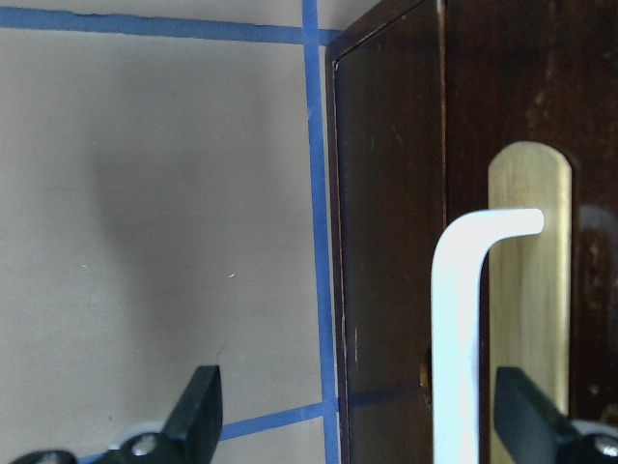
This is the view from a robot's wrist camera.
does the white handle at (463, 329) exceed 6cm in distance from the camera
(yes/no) Yes.
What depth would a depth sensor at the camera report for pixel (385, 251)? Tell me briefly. Around 22.5cm.
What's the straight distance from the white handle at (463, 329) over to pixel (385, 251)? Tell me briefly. Looks like 10.3cm.
